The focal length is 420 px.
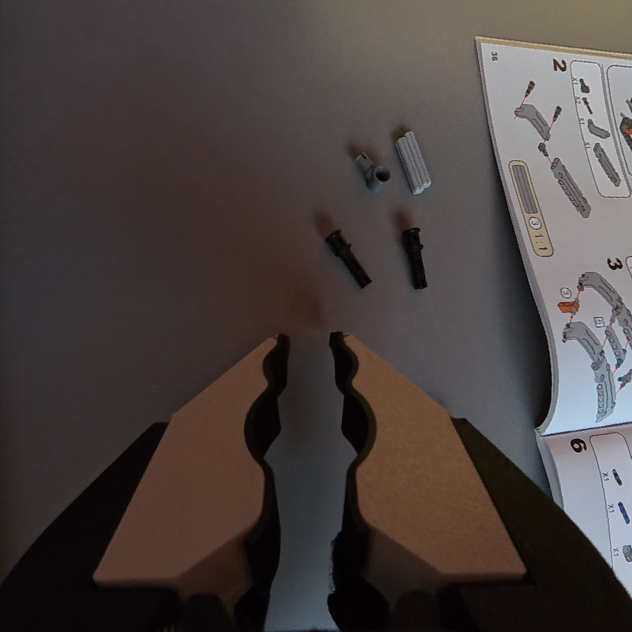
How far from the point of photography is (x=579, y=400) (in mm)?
166

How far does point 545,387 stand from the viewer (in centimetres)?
17.9

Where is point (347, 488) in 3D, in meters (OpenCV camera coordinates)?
(0.006, 0.033, 0.074)

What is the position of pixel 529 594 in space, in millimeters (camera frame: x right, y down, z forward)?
(32, 41, 56)

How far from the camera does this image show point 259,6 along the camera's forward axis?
0.19 meters

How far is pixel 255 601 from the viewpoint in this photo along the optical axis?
131mm

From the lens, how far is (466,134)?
19.8 centimetres

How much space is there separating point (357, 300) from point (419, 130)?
0.268 ft

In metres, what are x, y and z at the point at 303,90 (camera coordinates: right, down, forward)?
(-0.005, -0.088, 0.184)

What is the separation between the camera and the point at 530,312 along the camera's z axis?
0.610 ft

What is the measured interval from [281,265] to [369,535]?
0.12m

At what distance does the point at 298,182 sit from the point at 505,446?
0.14 m

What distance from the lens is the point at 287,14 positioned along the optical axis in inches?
7.47

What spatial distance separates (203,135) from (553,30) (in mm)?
180

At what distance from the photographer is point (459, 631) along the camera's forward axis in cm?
5.5

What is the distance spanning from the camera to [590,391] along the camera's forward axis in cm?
16.7
